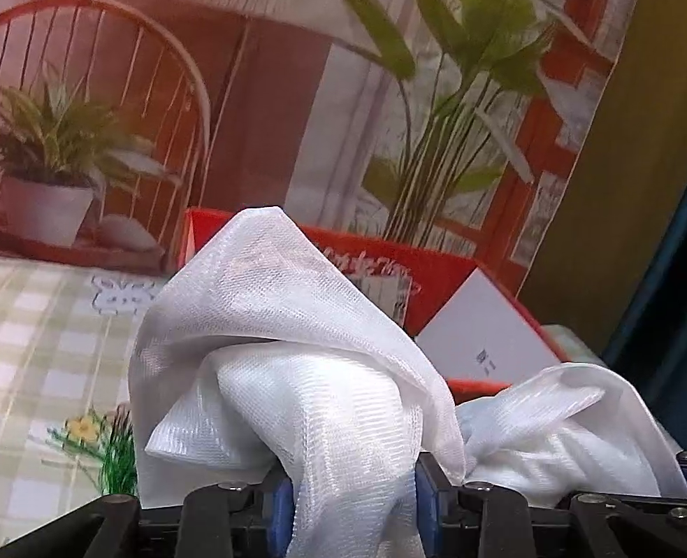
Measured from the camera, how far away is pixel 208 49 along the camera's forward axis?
57.9 cm

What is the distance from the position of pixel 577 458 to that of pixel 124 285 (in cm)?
51.2

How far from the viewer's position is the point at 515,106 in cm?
66.1

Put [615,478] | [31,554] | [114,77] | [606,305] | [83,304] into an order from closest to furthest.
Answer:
[31,554], [615,478], [83,304], [114,77], [606,305]

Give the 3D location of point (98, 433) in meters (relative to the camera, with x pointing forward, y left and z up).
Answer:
(0.351, 0.186, -0.112)

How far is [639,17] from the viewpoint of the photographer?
0.627 m

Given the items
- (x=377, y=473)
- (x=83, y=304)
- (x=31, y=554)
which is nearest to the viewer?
(x=31, y=554)

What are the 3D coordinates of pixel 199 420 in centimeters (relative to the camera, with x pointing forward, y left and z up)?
(13.4, 3.9, -3.8)

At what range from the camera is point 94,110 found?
587 mm

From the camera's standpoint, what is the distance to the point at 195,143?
0.630 metres

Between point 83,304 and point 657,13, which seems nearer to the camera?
point 83,304

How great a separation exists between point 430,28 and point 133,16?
36.4 cm

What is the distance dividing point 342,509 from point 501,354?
1.213 ft

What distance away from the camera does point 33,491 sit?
0.932 ft

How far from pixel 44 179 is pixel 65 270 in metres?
0.159

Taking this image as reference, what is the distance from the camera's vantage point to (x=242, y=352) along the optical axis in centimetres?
13.9

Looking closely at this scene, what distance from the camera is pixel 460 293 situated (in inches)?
21.44

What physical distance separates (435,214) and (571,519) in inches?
25.62

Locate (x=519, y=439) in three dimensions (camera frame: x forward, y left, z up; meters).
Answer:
(0.167, -0.061, -0.054)

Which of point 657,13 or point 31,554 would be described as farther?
point 657,13

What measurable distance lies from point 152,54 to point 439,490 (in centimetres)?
61.9

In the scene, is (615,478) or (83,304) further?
(83,304)

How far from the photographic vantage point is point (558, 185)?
0.723 m
